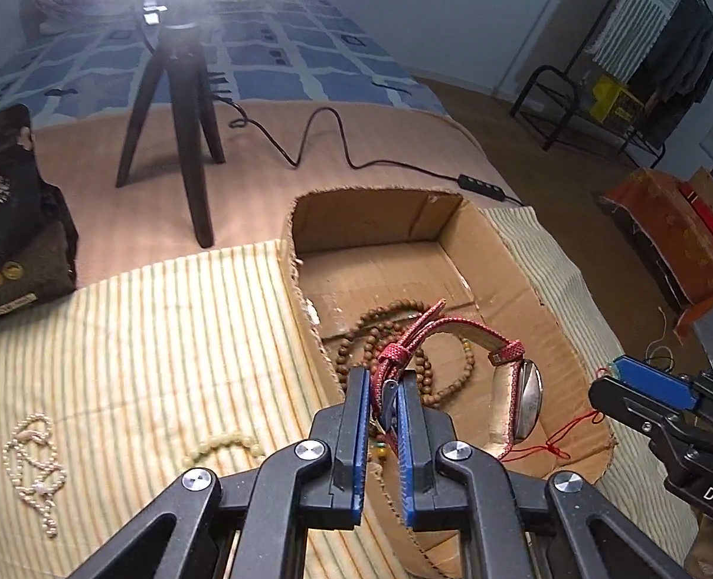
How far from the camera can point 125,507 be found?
0.500ft

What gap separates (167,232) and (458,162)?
1.257 ft

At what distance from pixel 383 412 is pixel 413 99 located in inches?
25.04

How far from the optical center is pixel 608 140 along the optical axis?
2114mm

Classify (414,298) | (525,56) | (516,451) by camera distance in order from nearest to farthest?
(516,451), (414,298), (525,56)

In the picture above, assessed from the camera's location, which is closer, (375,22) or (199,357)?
(199,357)

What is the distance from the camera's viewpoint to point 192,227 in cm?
29.2

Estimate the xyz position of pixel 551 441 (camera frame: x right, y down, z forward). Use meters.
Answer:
(0.157, 0.126, 0.247)

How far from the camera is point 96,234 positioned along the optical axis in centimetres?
25.4

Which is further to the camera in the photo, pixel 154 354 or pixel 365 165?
pixel 365 165

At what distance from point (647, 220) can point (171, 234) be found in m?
1.661

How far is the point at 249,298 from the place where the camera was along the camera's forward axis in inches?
10.22

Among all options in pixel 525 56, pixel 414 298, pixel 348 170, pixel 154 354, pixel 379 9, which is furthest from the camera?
pixel 525 56

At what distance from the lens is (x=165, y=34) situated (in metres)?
0.174

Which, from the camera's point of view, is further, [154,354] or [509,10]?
[509,10]

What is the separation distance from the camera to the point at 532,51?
1.555m

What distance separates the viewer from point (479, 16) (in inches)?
52.97

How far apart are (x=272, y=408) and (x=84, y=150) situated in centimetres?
35.7

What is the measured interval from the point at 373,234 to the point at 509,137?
1497 mm

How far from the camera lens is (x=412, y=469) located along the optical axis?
0.073m

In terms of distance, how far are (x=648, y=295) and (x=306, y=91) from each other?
1383 mm

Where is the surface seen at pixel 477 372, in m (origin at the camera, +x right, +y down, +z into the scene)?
(0.096, 0.066, 0.272)

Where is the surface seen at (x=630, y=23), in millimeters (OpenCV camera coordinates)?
(1314, -1317, 1019)
